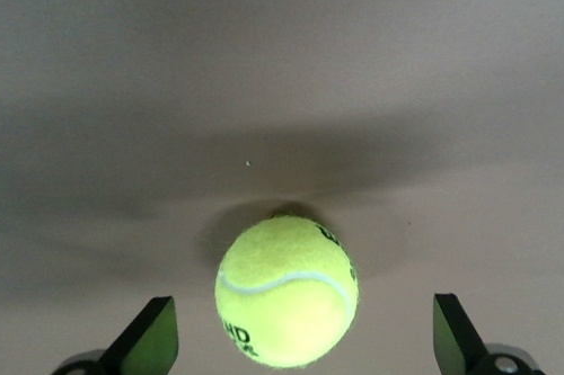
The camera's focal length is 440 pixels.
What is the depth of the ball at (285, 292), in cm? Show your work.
Real size ≈ 6.4 cm
Endpoints: (244, 230), (326, 352)
Size in pixels = sqrt((326 - 244)^2 + (352 - 230)^2) = 147 px
Distance = focal length * real size / size in pixels = 440 * 6.4 / 147 = 19.2 cm
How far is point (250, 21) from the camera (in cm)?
16.8
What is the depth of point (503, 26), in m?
0.176
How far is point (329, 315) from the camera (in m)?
0.186
